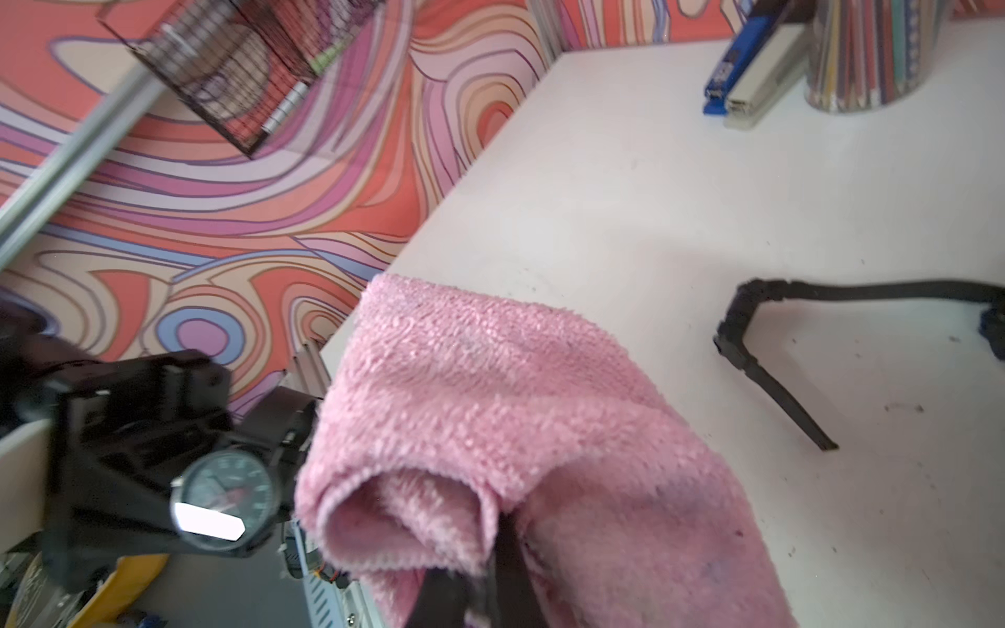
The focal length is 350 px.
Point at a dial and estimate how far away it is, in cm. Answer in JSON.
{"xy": [225, 498], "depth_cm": 16.5}
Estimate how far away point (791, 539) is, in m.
0.23
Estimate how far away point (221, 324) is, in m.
0.59
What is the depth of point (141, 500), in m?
0.16
